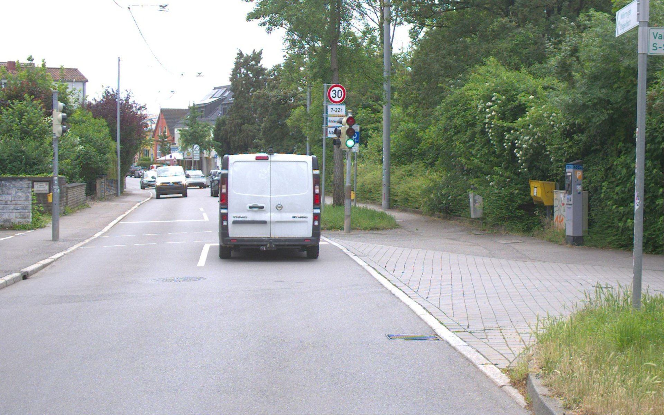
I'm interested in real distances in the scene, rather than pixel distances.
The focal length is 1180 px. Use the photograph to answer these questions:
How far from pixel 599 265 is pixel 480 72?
41.4ft

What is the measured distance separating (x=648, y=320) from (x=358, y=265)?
34.7ft

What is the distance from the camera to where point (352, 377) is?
31.3ft

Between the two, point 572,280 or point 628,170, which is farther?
point 628,170

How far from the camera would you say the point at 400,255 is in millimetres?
23141

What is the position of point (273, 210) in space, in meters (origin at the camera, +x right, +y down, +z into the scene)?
(-0.98, 0.12, 20.59)

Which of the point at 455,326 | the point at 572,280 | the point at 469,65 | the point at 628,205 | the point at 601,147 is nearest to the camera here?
the point at 455,326

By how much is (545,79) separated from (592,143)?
479cm

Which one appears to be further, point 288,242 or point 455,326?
point 288,242

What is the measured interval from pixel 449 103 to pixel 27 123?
1629 centimetres

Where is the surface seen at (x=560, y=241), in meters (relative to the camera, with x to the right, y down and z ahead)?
(5.26, 0.87, 27.00)

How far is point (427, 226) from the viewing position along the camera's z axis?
33634 mm

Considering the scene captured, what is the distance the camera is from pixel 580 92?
2541 cm

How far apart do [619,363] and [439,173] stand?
35.2m

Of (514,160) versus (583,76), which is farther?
(514,160)

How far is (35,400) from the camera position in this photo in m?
8.66

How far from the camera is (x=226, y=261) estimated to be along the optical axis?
70.3 feet

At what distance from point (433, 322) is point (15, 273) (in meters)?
9.01

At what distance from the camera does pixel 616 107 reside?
83.7 ft

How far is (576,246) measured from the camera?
26.1 m

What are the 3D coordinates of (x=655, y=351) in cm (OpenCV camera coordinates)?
(238, 107, 866)

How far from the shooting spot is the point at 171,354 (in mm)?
10615

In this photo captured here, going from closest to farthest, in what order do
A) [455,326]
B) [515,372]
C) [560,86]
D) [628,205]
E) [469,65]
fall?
[515,372], [455,326], [628,205], [560,86], [469,65]
